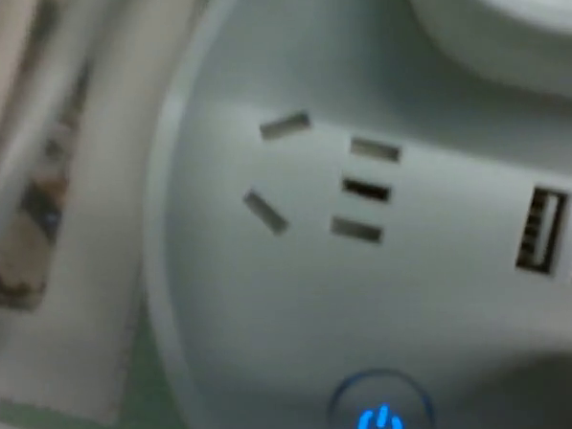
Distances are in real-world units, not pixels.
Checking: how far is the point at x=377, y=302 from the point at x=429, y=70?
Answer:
Roughly 3.6cm
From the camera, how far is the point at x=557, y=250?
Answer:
Roughly 12.8cm
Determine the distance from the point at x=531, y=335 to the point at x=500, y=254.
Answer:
Roughly 1.3cm
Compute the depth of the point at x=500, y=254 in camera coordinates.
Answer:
Roughly 12.9cm
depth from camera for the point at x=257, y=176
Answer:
Roughly 13.5cm
